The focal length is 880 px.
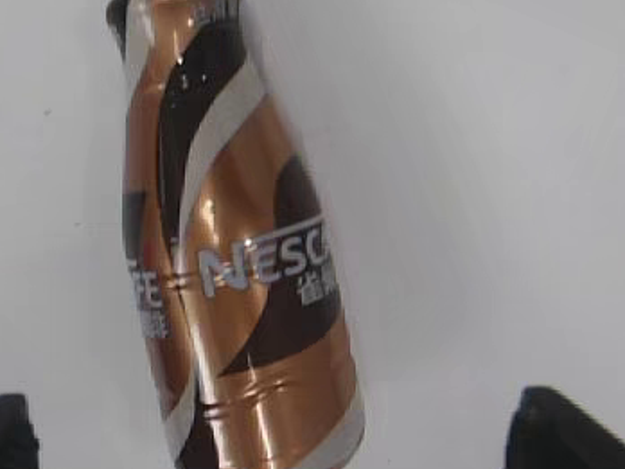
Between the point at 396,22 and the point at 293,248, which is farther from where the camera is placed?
the point at 396,22

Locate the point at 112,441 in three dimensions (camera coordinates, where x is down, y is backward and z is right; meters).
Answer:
(0.068, -0.287, -0.066)

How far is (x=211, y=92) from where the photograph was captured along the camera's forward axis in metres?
0.229

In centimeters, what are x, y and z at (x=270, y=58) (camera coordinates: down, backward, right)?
(-5.5, -27.3, -1.3)

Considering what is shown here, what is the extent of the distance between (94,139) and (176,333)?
77 mm

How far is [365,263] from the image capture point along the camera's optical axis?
11.20 inches

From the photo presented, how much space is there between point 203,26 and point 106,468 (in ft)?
0.489

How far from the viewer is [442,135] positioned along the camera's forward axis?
0.919 feet

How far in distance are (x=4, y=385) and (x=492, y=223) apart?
0.166 metres

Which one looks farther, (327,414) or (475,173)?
(475,173)

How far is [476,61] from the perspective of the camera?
27.7 cm

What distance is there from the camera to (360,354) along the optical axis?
0.289 m

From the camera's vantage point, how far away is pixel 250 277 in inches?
8.87

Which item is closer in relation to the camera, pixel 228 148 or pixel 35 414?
pixel 228 148

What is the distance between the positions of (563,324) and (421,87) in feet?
0.297

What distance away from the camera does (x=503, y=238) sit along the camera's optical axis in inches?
11.28

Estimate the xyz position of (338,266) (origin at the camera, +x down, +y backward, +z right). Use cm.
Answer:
(1.0, -28.4, 0.8)

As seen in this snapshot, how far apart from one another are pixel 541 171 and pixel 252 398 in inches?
4.80

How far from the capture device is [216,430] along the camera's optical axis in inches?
9.06

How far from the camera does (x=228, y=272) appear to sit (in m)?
0.224

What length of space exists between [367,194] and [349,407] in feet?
0.236
